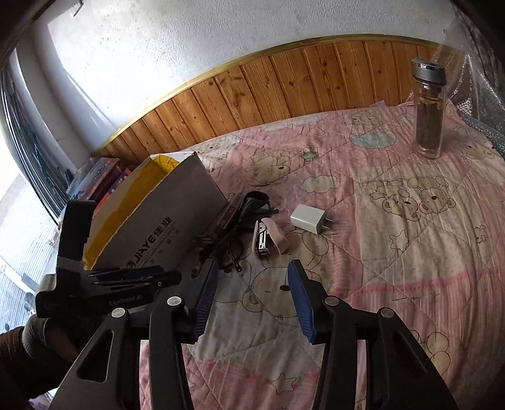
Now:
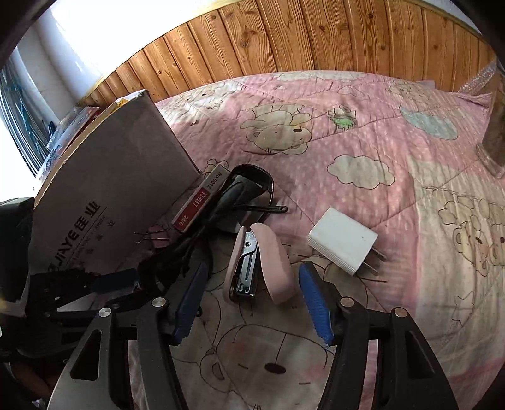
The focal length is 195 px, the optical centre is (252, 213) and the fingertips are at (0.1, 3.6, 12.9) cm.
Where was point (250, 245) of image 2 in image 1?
[262, 228]
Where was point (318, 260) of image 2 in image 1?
[298, 230]
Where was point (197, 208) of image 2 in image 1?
[230, 215]
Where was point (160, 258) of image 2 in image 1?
[212, 247]
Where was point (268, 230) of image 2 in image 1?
[270, 220]
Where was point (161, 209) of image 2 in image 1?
[204, 224]
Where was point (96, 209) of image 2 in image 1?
[169, 222]
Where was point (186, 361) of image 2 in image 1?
[232, 301]
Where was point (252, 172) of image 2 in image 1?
[257, 194]
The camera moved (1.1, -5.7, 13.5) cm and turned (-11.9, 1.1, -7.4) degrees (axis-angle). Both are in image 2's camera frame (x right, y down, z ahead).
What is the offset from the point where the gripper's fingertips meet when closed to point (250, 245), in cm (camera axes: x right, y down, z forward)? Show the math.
Match in image 1: (262, 228)
Lens distortion: small
Without the rotation = (262, 228) rotated by (11.9, -1.1, 7.4) degrees = (259, 188)
Parallax in y = 188 - 245 = -57 px
Pixels from centre = 188 - 213 = -25 px
Depth = (focal length * move down - pixels from centre * move ahead) / parallax = (195 * (-5.7) - (-25) * 13.5) / (-57) = (-1111.5 - (-337.5)) / (-57) = -774 / (-57) = 13.6 cm
Right of the camera = (x - centre x) * depth / focal length = (250 - 252) * 13.6 / 195 = -0.1 cm
Down from the camera = (y - centre y) * depth / focal length = (245 - 213) * 13.6 / 195 = 2.2 cm
From the fingertips = (right, down, depth) - fingertips = (-0.1, 2.2, 13.6) - (0.1, 3.6, 12.9) = (-0.2, -1.4, 0.7) cm
Between the fingers? maybe
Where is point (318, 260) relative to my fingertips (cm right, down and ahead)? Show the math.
Match in image 1: (298, 230)
Lens distortion: small
Without the rotation = (298, 230) rotated by (11.9, -1.1, 7.4) degrees = (294, 195)
Parallax in y = 195 - 260 = -65 px
Pixels from centre = 195 - 213 = -18 px
Depth = (focal length * move down - pixels from centre * move ahead) / parallax = (195 * (-5.7) - (-18) * 13.5) / (-65) = (-1111.5 - (-243)) / (-65) = -868.5 / (-65) = 13.4 cm
Right of the camera ≈ 4.8 cm
Down from the camera ≈ 3.4 cm
From the fingertips = (right, down, depth) - fingertips = (4.8, 3.4, 13.4) - (0.1, 3.6, 12.9) = (4.7, -0.2, 0.5) cm
Between the fingers? maybe
